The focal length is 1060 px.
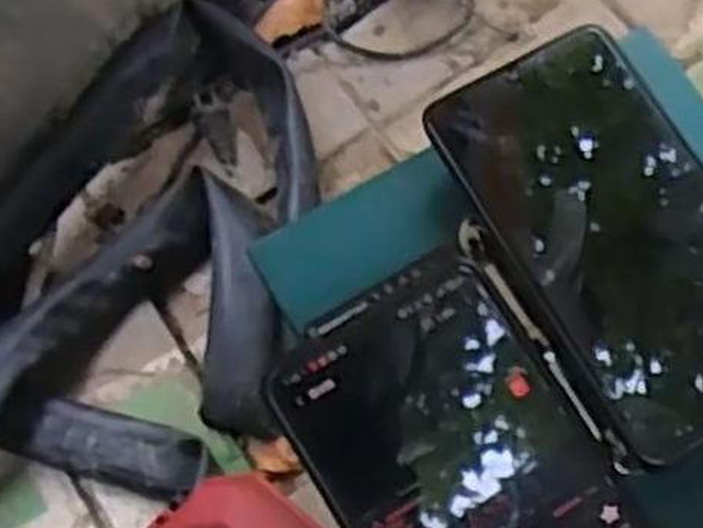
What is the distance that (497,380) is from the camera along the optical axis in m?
0.34

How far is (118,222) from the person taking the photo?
0.85 meters

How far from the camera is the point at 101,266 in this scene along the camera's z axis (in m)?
0.79

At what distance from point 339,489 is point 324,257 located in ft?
0.29

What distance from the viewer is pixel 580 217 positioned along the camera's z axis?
1.149 feet

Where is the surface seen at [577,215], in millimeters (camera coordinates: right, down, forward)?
(75, -16, 351)

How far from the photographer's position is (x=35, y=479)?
75.4 cm

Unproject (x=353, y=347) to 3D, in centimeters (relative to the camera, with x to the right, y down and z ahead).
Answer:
(0.2, 2.7, 35.0)

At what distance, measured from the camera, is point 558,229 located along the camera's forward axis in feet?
1.15

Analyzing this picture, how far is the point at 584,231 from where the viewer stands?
1.143ft

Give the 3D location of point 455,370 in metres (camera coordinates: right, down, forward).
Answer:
(0.033, 0.033, 0.339)

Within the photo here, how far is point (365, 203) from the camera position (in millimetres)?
390

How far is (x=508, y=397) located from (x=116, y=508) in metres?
0.46

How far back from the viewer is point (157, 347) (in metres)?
0.79
